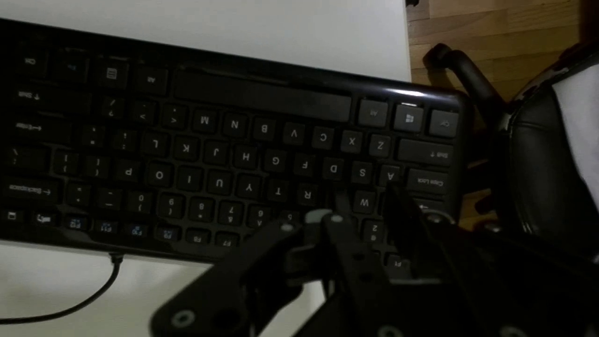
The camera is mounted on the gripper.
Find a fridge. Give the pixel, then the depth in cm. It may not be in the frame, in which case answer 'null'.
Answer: null
Point to a dark chair. It may not be in the frame, in which case answer 'null'.
Answer: x=538, y=154
